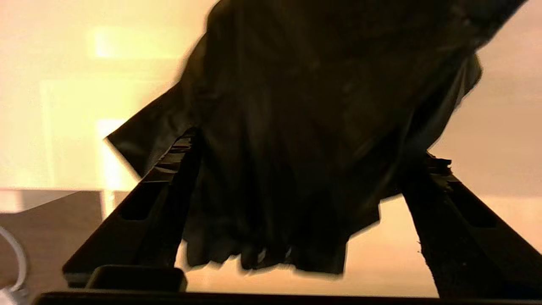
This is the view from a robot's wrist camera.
Camera distance of pixel (500, 136)? A rough figure will do. Spell it out.
Answer:
One hundred seventy-one millimetres.
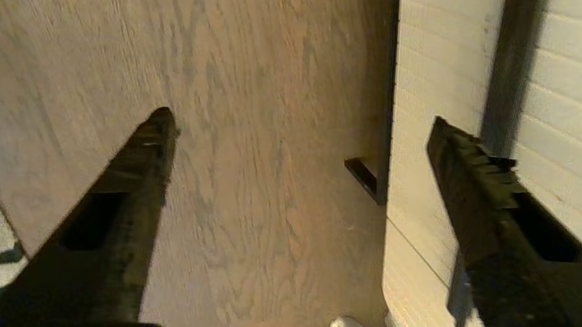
Camera distance of the handle strip at (514, 26)? A rough figure will do. Spell it out.
Answer:
Two hundred fifty-two millimetres.
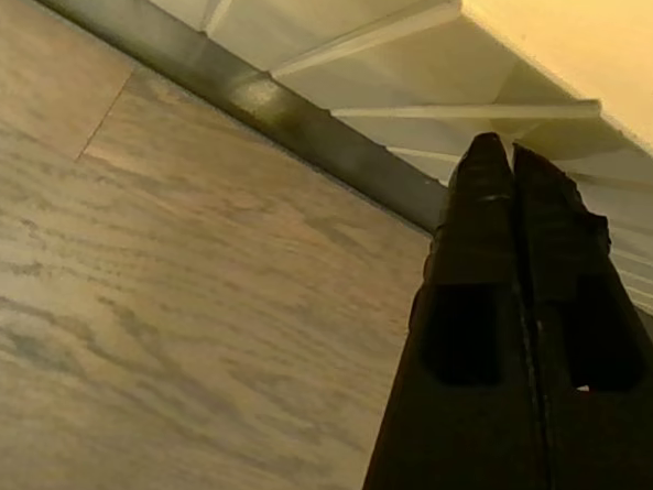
Camera distance of pixel (117, 262)? A rough figure will do. Spell it out.
Answer:
Four hundred ninety-four millimetres.
